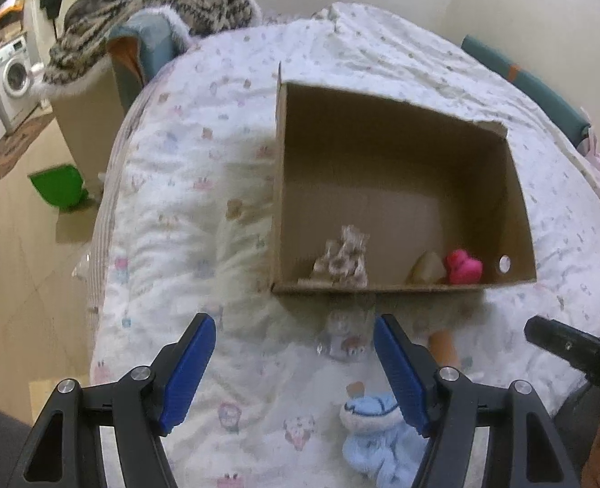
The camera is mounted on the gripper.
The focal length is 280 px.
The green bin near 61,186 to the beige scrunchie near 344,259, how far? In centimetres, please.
They're about 110 centimetres apart.
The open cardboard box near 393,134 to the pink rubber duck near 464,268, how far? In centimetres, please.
They're about 17 centimetres apart.
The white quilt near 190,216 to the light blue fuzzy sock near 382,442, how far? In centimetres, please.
They're about 30 centimetres apart.
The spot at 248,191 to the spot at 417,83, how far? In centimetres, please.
They're about 73 centimetres apart.
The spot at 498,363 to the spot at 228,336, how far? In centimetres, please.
They're about 29 centimetres apart.
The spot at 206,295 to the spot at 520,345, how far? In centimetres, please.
They're about 36 centimetres apart.
